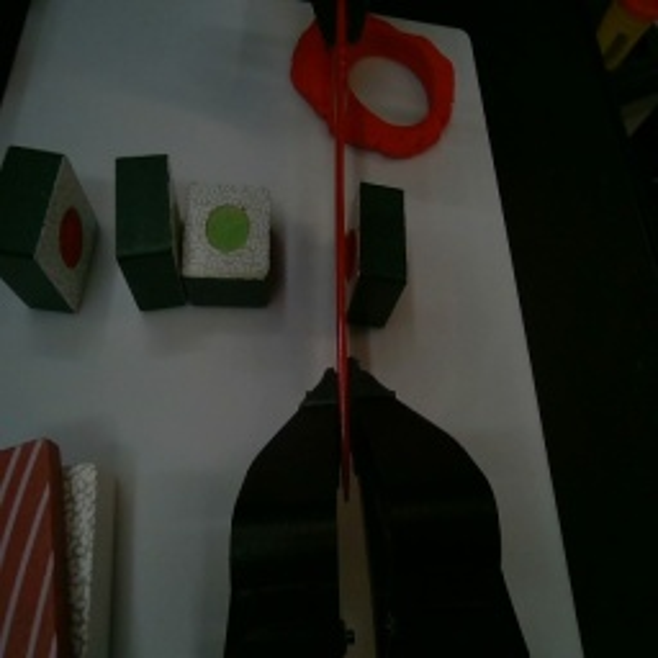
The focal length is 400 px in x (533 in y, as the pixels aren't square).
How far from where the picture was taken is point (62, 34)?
0.20 metres

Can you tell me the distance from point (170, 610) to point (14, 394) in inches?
3.41

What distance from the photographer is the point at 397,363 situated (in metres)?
0.18

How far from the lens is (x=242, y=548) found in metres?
0.07

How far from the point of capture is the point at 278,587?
0.236 feet

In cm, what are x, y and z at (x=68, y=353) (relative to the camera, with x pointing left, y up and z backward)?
(10.5, -0.7, -16.0)

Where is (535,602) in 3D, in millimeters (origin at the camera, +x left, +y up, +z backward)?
(-83, -82, -160)

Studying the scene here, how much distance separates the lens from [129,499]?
0.15 metres

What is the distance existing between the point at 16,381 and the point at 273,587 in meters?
0.14

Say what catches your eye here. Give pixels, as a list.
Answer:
- red knife [343, 232]
- dark slice [381, 250]

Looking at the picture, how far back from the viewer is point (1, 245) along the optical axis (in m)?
0.13

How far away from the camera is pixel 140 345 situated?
0.541 feet

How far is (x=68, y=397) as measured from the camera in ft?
0.51

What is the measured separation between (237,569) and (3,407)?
13.4 centimetres
